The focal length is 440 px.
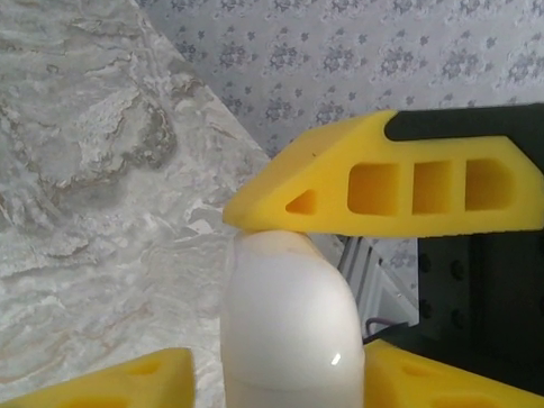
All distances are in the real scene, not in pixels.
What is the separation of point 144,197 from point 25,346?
19.6 cm

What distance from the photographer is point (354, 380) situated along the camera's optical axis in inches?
2.45

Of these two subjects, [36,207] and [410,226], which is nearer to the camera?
[410,226]

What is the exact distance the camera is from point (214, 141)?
0.619 metres

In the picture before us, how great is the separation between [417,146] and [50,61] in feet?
1.616

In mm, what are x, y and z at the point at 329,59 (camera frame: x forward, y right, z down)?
(675, 88, -222)

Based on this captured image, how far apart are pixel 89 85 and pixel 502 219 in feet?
1.638

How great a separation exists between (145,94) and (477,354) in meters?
0.522

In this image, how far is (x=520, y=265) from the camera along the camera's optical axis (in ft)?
0.390

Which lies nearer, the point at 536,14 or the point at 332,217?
the point at 332,217

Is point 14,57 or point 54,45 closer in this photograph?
point 14,57

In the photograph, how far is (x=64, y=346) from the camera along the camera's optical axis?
33.9 cm

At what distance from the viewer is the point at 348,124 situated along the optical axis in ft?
0.304

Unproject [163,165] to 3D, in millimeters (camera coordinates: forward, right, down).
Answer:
(521, -128, -45)

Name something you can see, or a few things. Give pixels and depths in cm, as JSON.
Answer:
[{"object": "white charging case", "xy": [290, 353], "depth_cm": 5.7}]

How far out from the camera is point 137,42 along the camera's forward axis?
1.987ft

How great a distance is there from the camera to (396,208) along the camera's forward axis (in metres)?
0.089

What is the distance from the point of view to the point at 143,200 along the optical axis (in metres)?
0.471
